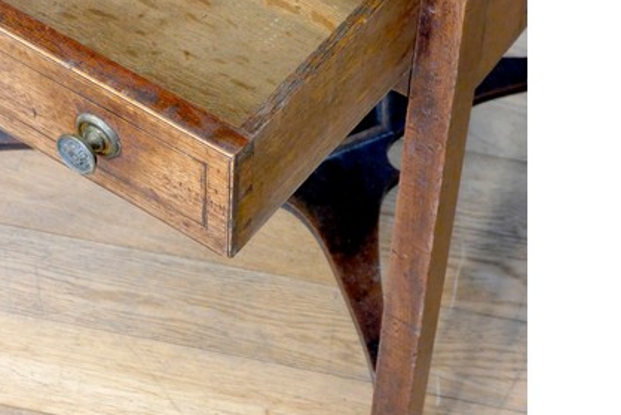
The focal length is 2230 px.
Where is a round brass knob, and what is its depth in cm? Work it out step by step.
Pixel: (88, 145)
Opposite edges: (64, 162), (110, 128)
Apparent size = sqrt((110 - 64)^2 + (162 - 128)^2) = 57 px
Real size ≈ 3.3 cm
Depth = focal length * real size / apparent size = 2230 * 3.3 / 57 = 129.1 cm
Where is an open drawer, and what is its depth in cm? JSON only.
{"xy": [168, 8], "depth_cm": 142.3}
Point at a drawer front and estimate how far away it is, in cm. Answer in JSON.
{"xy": [141, 137], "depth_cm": 125.9}
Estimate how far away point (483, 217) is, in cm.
193.4
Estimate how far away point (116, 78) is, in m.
1.251
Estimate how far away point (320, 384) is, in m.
1.784
